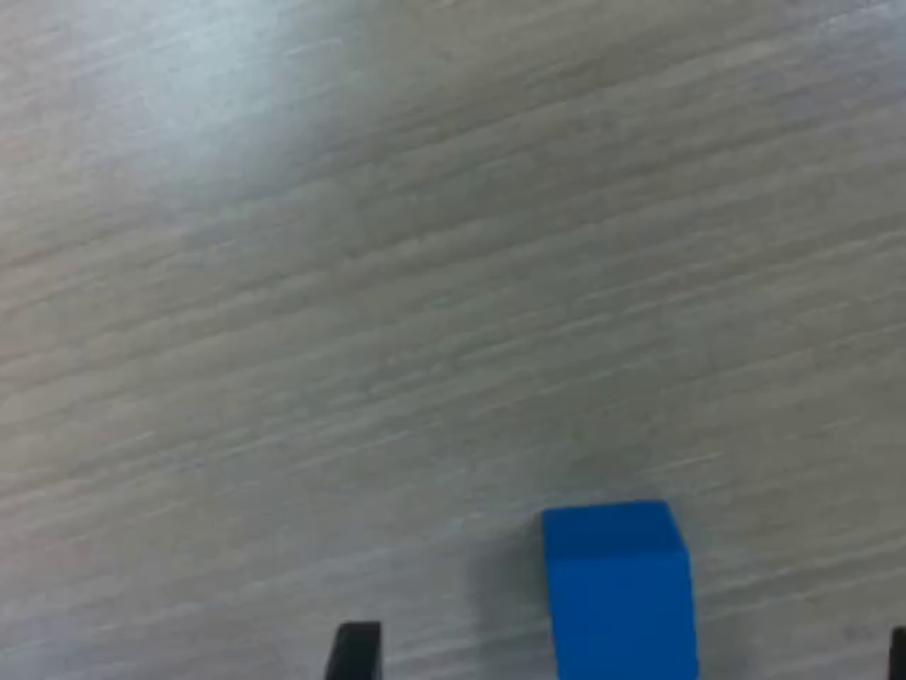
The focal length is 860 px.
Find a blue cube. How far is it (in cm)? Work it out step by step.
Pixel: (617, 558)
Edges: (550, 600), (691, 588)
Size in pixels = √((691 - 550)² + (600 - 588)²) = 142 px
Actual size ≈ 2.5 cm
Distance = focal length × actual size / size in pixels = 860 × 2.5 / 142 = 15.1 cm
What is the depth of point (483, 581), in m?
0.185
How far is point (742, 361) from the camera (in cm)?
17.3
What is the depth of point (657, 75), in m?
0.165
